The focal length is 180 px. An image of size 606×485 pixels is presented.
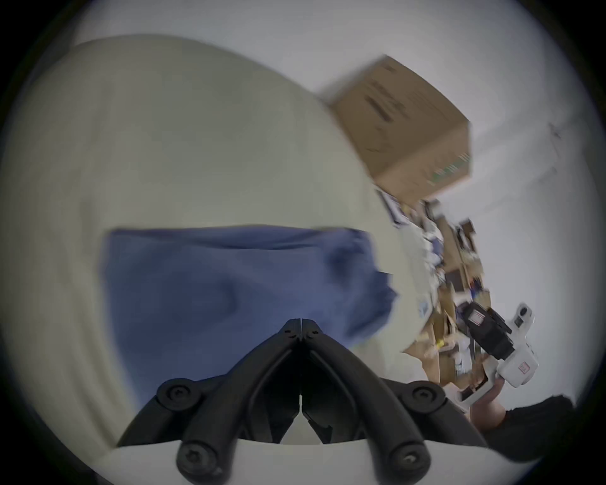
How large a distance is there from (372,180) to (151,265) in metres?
0.745

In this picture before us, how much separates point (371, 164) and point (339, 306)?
65.1cm

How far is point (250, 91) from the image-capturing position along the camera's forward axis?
358 millimetres

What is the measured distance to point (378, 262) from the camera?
406 mm

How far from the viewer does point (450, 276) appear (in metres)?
1.311

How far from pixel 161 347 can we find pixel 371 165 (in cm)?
82.0

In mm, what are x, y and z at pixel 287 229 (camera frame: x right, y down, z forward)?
(-22, -20, 249)

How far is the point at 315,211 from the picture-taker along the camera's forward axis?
31.2 centimetres

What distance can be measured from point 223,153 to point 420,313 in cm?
70.5

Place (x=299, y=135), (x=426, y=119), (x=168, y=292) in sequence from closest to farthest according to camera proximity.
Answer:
(x=168, y=292), (x=299, y=135), (x=426, y=119)

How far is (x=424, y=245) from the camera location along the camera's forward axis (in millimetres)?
614

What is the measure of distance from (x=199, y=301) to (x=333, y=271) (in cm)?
18.8

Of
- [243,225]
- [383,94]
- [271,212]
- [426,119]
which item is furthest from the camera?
[383,94]

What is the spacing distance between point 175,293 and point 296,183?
25.6 cm

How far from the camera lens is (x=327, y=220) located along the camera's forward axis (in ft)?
1.065

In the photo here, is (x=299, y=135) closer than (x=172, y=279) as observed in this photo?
No

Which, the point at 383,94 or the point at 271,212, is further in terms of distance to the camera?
the point at 383,94

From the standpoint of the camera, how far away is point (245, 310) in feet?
0.537

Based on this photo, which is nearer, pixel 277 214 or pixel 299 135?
pixel 277 214

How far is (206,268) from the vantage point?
15.3 centimetres

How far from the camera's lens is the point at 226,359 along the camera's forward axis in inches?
5.24

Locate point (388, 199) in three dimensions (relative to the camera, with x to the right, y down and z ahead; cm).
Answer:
(35.6, -18.4, 68.5)

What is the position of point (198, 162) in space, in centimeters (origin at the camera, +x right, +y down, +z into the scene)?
(-13.7, -10.5, 19.4)
